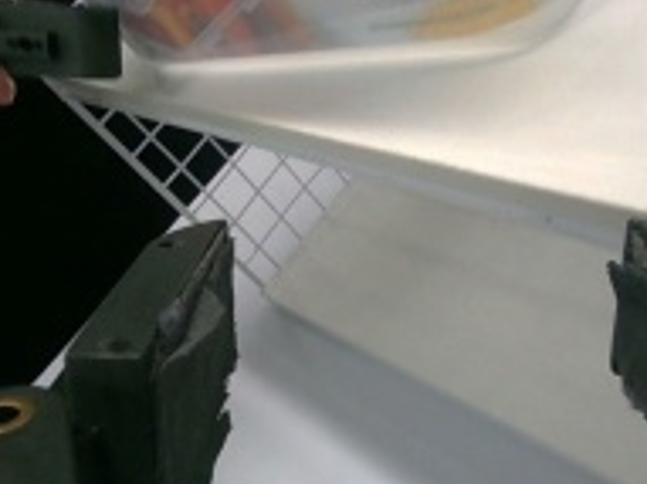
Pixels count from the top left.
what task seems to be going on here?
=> a gripper seems to be moving around some pale shelf-like surfaces, maybe to pick something up, but it's not clear what.
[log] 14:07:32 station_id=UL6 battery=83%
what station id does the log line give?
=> UL6
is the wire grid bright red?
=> no, it's white
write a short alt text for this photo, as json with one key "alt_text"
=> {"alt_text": "close view past dark, worn gripper jaws of pale flat surfaces, a white wire grid and part of a clear container"}
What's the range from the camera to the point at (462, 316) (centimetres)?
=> 38.2
